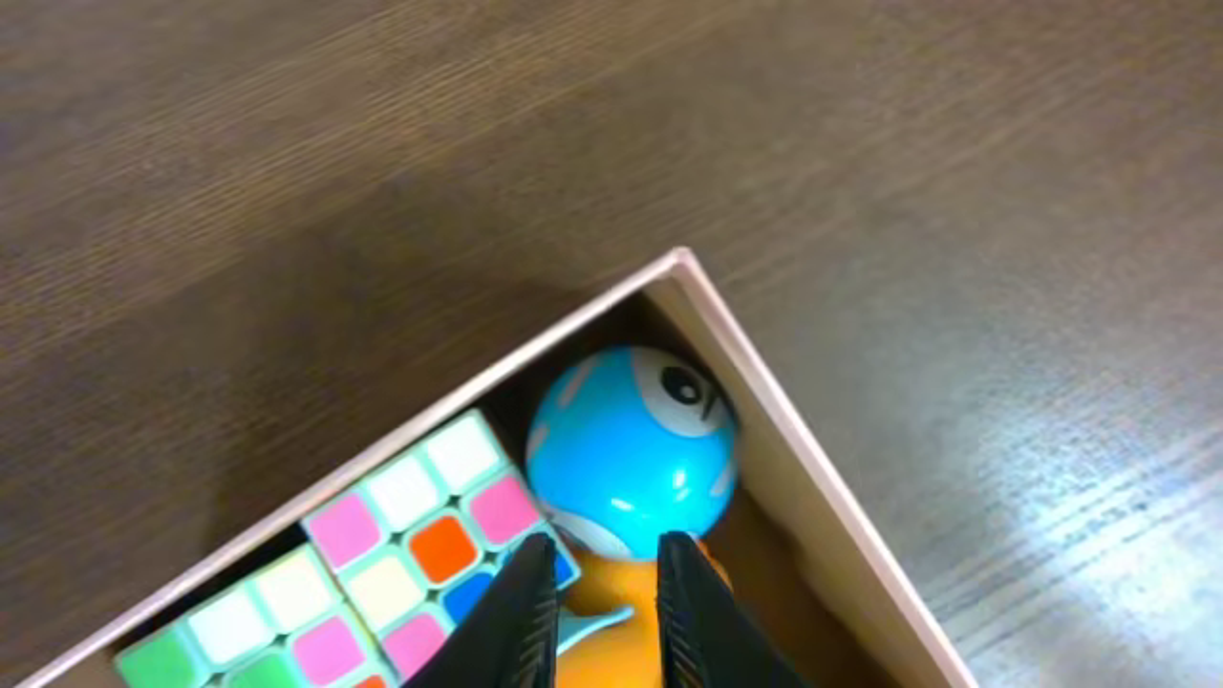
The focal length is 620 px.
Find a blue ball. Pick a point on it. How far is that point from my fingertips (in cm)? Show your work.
Where the fingertips would meet: at (606, 564), depth ≈ 9.5 cm
Blue ball: at (631, 446), depth ≈ 15.8 cm
Ahead = object depth − fingertip depth = 15.8 − 9.5 = 6.3 cm
Right of the fingertips ≈ 0.6 cm
Down from the fingertips ≈ -0.8 cm
Straight-line distance = √(ahead² + right² + down²) = √(6.3² + 0.6² + (-0.8)²) = 6.4 cm
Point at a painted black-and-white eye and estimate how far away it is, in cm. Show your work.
Location: (681, 398)
Opposite edges: (633, 367), (721, 426)
Span in the image = √((721 − 633)² + (426 − 367)²) = 106 px
Physical span ≈ 2.8 cm
Depth = focal length × physical span ÷ span in the image = 620 × 2.8 ÷ 106 = 16.4 cm
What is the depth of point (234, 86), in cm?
22.6
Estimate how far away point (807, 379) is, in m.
0.245
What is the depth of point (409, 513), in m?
0.170
